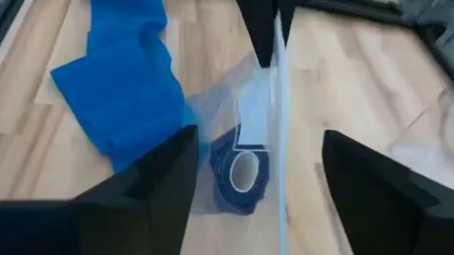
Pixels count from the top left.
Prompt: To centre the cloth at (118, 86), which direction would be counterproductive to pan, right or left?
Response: right

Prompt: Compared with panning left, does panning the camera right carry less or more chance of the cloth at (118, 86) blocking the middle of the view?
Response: less

